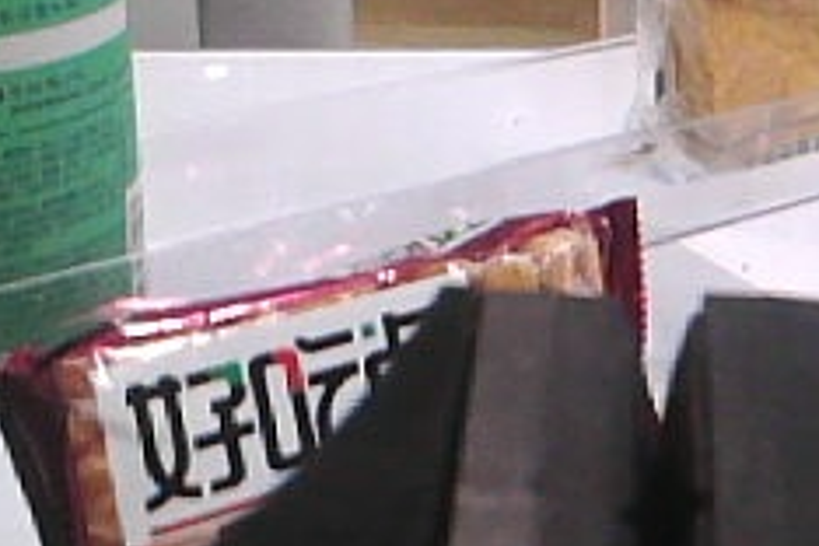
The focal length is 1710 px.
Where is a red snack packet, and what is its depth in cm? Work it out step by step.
Location: (148, 428)
Edges: (30, 501), (553, 211)
Size in pixels = sqrt((553 - 30)^2 + (501 - 211)^2) = 598 px
Physical size: about 12.5 cm
Distance = focal length * physical size / size in pixels = 1710 * 12.5 / 598 = 35.7 cm
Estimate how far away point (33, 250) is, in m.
0.356
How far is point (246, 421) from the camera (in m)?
0.338
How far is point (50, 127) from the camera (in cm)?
35.3
